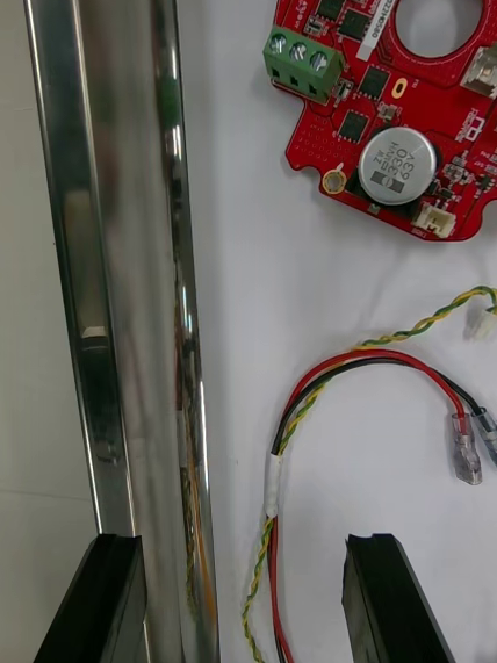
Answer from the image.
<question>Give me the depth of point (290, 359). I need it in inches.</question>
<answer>5in, roughly.</answer>
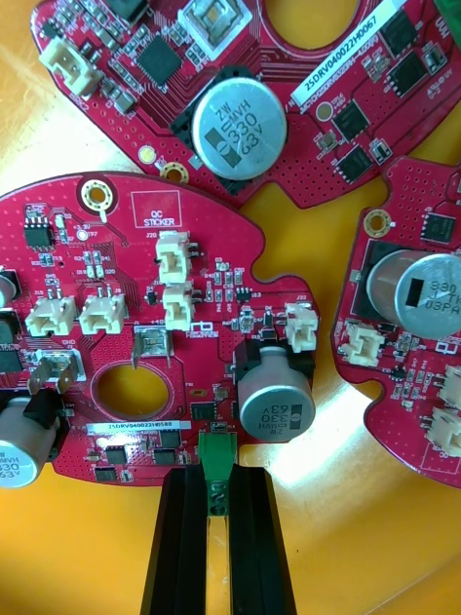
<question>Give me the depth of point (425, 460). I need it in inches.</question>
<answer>4in, roughly.</answer>
